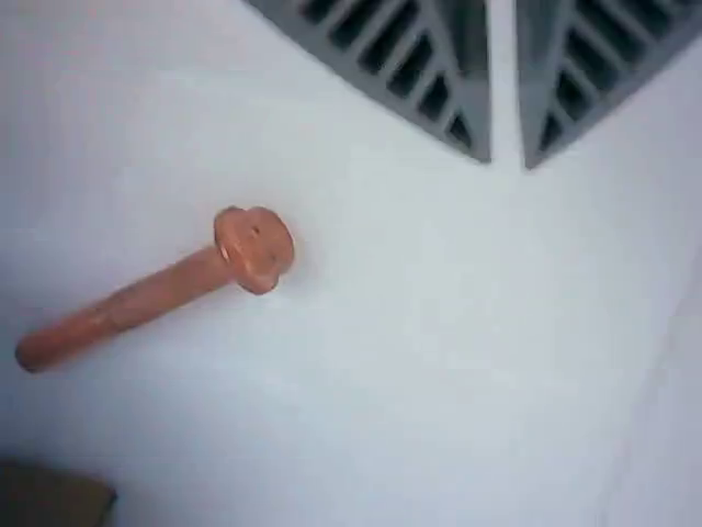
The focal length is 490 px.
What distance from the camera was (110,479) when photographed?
8.12 inches

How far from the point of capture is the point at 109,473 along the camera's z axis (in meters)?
0.207

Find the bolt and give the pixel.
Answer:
(154, 292)
